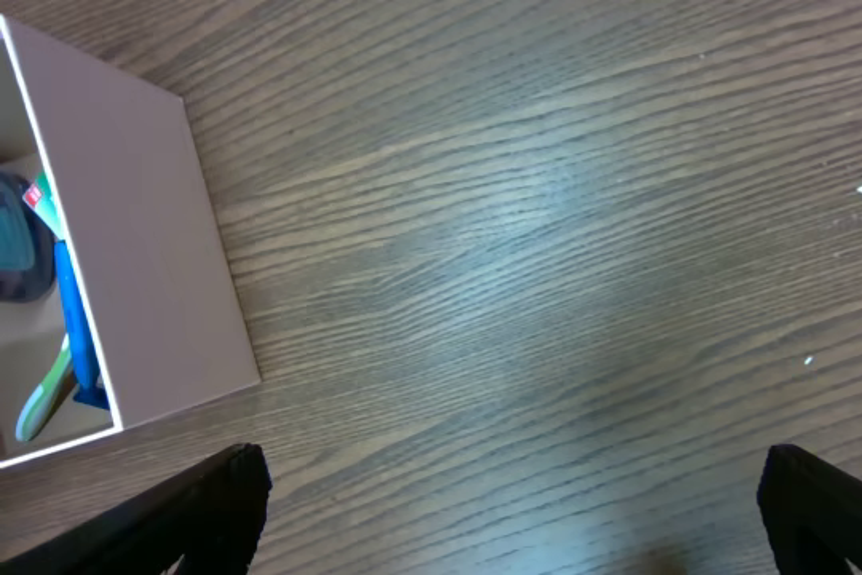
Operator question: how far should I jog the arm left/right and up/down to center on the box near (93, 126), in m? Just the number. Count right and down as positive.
(-0.199, -0.038)
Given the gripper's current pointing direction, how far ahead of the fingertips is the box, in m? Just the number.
0.182
